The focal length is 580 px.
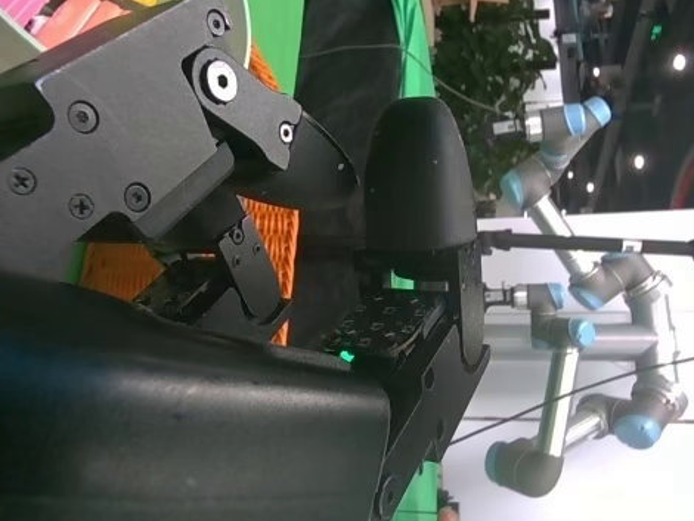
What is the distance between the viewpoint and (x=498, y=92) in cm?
371.9

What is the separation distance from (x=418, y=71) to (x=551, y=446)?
91.6 cm

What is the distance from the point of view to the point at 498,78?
3683 millimetres

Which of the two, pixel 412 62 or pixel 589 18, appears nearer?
pixel 412 62

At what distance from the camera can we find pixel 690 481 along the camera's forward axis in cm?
158.4

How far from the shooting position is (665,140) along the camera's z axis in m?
4.853

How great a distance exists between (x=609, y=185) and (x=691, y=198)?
2.624ft

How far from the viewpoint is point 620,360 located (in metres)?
1.547

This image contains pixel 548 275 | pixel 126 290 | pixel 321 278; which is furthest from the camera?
pixel 548 275

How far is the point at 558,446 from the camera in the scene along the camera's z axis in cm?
131.5

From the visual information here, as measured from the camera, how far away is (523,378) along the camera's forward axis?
1.766m

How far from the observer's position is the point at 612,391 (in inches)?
62.29

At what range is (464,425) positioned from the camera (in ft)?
5.835

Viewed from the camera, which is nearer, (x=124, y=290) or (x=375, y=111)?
(x=124, y=290)

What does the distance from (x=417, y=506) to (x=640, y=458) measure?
906 mm

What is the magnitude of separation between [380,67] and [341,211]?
286 mm

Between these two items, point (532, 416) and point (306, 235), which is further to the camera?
point (532, 416)

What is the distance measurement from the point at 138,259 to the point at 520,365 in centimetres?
144.0

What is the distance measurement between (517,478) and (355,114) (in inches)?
36.49

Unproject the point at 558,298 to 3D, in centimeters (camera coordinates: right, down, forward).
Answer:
(54.7, 9.9, 143.8)

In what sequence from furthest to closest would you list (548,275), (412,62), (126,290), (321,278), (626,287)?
(548,275) > (626,287) > (412,62) > (321,278) > (126,290)

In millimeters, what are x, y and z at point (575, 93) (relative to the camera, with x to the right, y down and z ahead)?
(2167, -1589, 5259)

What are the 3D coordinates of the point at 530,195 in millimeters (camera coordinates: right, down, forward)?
(512, -181, 1556)
